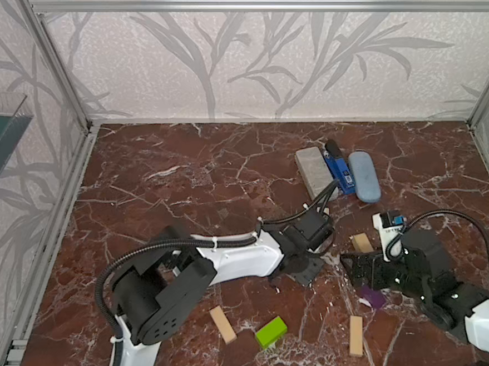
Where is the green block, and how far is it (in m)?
(267, 334), 0.829 m
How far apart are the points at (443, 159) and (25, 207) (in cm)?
110.1
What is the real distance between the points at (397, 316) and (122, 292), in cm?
61.1
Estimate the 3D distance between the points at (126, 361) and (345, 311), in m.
0.488
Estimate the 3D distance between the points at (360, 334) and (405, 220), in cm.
26.7
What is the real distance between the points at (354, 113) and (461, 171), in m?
0.348
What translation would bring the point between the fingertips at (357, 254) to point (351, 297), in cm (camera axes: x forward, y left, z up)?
3.1, 0.8, -10.2
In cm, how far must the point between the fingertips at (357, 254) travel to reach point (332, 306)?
12.8
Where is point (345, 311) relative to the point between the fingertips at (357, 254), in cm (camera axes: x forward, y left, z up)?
1.2, 2.4, -12.5
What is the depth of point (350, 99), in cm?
123.4
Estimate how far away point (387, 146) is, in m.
1.191
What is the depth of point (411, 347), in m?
0.838
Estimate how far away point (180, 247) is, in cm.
55.1
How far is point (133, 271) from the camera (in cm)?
52.0
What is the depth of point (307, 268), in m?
0.845
